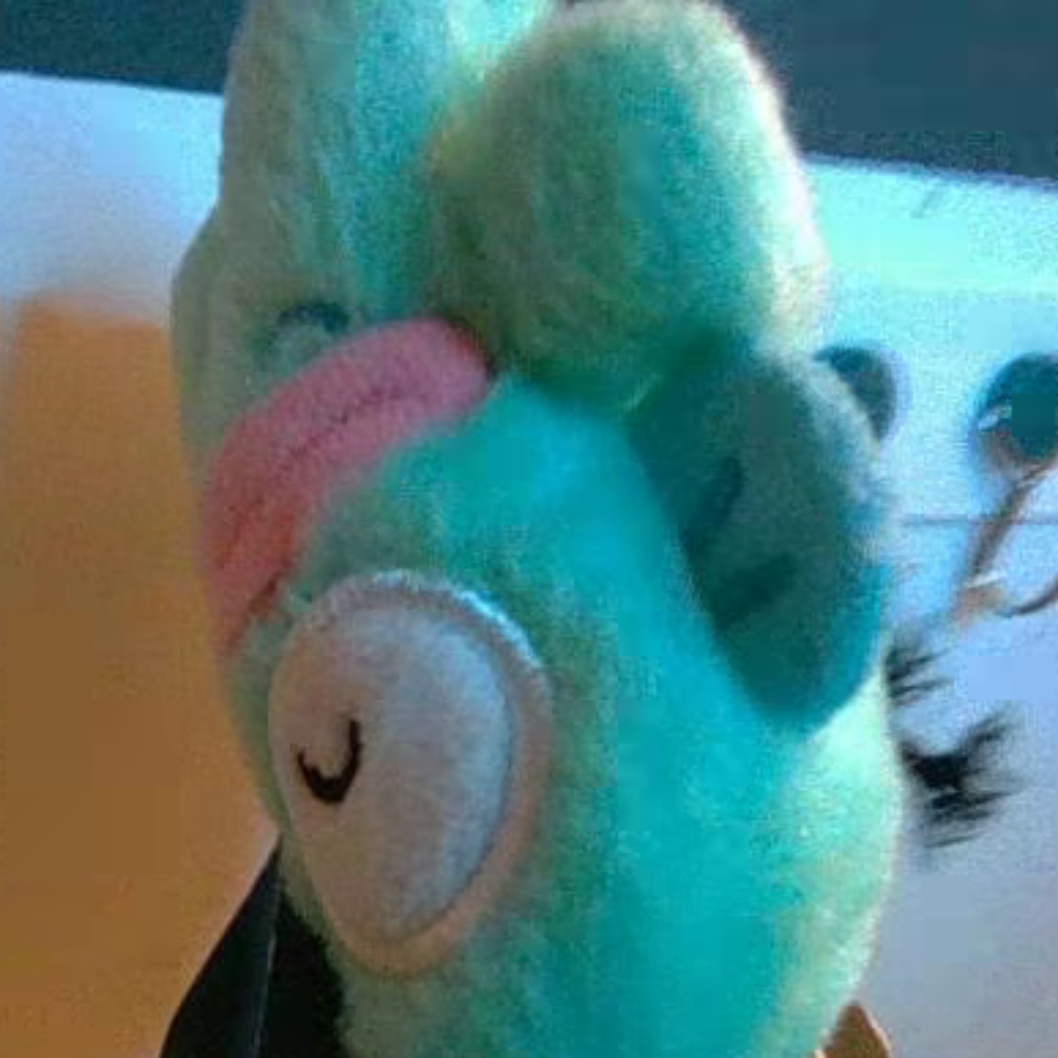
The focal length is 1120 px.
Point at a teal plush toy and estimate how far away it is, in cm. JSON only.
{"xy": [578, 764], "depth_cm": 5.7}
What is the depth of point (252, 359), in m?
0.076
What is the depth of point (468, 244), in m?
0.069
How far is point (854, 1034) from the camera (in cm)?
6.7
